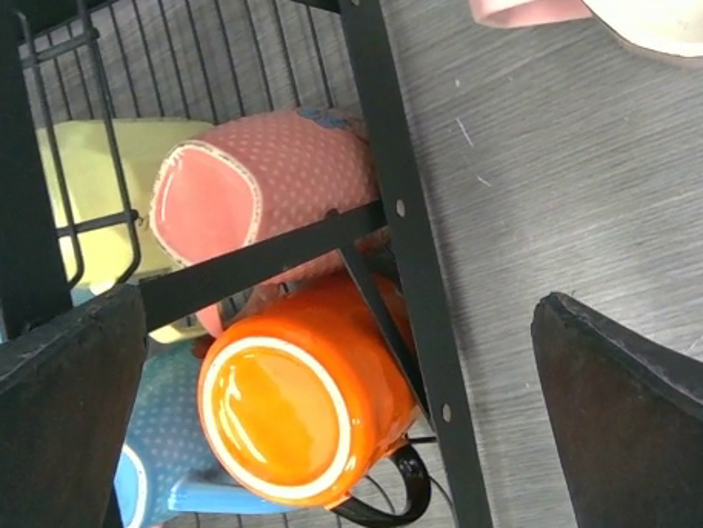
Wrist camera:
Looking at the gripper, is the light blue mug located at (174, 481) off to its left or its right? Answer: Left for the light blue mug located at (174, 481).
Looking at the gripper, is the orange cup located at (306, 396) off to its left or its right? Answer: Left for the orange cup located at (306, 396).
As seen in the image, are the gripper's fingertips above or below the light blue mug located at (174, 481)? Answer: In the image, the gripper's fingertips are above the light blue mug located at (174, 481).
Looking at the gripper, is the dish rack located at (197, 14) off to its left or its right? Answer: Left for the dish rack located at (197, 14).
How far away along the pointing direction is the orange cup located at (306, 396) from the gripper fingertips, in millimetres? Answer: 35 mm or so.
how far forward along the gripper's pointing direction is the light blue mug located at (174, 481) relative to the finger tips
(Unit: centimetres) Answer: Still 1.8 cm.
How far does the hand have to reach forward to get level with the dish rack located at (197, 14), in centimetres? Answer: It's 26.1 cm.
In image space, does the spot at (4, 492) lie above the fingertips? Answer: No.
